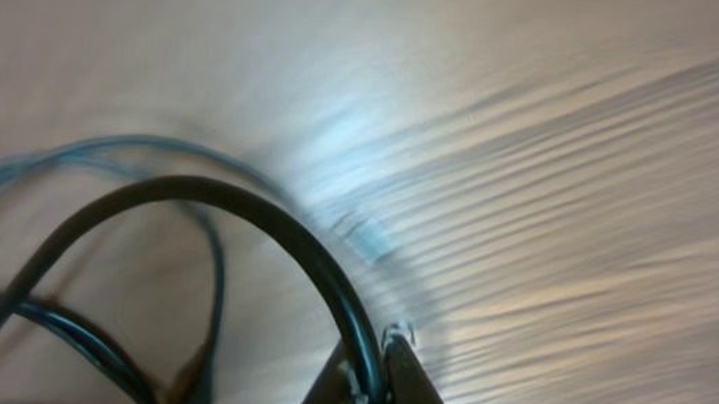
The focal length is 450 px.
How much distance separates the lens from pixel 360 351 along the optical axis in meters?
0.082

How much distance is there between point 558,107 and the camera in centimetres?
23.4

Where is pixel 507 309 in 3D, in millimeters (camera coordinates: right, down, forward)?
(79, 58, 235)

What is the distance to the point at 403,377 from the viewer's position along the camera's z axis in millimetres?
71

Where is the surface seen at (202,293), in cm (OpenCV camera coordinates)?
(-7.2, 4.2, 21.0)

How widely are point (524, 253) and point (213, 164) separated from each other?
16.4cm

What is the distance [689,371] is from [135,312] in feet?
1.006

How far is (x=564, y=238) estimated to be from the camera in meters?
0.239

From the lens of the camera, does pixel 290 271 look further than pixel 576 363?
No

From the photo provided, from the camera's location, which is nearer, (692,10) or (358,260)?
(358,260)

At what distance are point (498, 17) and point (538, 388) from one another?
200 millimetres

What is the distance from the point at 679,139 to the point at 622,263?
8.0 cm

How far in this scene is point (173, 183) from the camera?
20.4 cm

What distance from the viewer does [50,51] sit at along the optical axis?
0.195m

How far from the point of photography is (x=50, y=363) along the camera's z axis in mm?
201

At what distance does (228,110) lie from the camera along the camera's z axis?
0.208m

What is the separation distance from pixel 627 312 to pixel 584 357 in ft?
0.119

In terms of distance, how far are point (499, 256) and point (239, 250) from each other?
132 mm

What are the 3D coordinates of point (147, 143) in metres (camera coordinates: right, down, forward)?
(-0.094, -0.026, 0.203)

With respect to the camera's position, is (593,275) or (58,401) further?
(593,275)

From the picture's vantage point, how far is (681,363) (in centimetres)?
25.5
